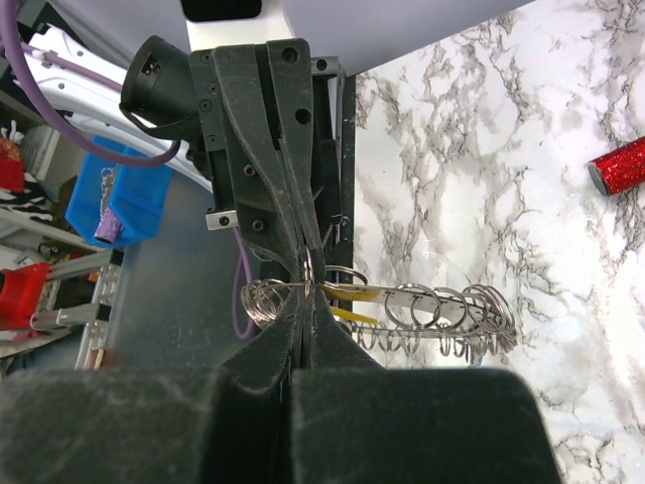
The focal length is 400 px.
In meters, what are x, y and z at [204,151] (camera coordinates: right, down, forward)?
(-0.102, -0.078, 0.332)

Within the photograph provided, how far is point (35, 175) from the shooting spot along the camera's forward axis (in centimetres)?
193.5

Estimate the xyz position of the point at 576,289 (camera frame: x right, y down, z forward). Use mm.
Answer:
(242, 44, 377)

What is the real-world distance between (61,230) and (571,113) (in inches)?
81.77

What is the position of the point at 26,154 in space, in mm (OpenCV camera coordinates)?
(-1527, -457, 2001)

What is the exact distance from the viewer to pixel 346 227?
0.551 m

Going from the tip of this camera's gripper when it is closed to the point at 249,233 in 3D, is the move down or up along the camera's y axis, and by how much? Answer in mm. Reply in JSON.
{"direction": "up", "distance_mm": 26}

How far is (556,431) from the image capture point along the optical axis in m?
0.348

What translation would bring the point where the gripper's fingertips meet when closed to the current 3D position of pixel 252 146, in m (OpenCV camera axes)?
(-0.027, -0.064, 0.032)

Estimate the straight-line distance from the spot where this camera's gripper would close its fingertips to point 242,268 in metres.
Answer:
0.491

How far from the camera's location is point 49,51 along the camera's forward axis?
0.347m

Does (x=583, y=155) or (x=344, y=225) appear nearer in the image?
(x=583, y=155)

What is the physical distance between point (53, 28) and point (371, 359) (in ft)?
1.412

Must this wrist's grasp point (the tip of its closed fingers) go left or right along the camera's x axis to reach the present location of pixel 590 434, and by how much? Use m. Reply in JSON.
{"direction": "right", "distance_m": 0.233}

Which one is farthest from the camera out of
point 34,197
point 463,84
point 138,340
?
point 34,197

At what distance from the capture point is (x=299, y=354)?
0.090 m

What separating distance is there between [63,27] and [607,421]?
0.620m

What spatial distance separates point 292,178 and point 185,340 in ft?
1.768

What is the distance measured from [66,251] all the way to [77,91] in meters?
2.007

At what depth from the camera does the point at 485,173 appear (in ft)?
1.536

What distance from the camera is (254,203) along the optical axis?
0.210 metres

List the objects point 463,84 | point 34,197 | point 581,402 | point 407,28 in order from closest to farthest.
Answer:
point 581,402 < point 463,84 < point 407,28 < point 34,197

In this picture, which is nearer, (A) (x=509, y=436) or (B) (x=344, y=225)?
(A) (x=509, y=436)

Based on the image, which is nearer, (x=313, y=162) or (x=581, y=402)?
(x=313, y=162)

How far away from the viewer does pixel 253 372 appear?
0.075m

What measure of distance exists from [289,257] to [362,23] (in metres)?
0.554

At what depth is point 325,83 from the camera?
22.2 cm
